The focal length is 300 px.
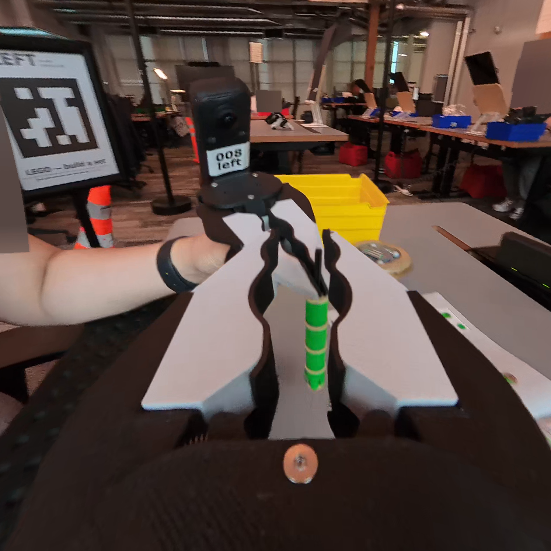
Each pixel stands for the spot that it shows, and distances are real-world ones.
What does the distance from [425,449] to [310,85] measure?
2.386 metres

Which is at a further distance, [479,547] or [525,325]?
[525,325]

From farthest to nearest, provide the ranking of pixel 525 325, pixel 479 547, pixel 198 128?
pixel 525 325 → pixel 198 128 → pixel 479 547

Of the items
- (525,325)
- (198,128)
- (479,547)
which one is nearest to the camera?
(479,547)

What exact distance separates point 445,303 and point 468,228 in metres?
0.316

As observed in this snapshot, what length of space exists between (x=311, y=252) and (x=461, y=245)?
48.3 cm

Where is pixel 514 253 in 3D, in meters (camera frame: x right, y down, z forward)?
(0.380, -0.037, 0.432)

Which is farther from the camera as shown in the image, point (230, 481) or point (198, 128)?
point (198, 128)

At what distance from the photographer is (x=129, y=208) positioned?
3.070m

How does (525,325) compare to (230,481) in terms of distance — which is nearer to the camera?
(230,481)

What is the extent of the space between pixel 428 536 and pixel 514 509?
0.015 metres

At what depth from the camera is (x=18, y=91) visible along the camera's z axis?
2.066ft

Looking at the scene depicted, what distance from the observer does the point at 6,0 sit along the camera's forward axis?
515.7 centimetres

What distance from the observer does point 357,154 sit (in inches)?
171.69

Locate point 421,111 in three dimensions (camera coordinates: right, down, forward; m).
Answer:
(2.360, -2.669, 4.416)

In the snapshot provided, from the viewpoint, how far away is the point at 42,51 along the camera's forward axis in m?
0.627

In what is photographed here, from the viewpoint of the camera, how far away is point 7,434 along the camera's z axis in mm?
269

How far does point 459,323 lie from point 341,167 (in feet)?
14.996

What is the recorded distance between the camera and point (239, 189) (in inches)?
10.38

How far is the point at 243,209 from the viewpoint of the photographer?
253mm

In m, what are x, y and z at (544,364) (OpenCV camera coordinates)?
(0.290, 0.094, 0.297)

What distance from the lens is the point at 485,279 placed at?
1.439 ft
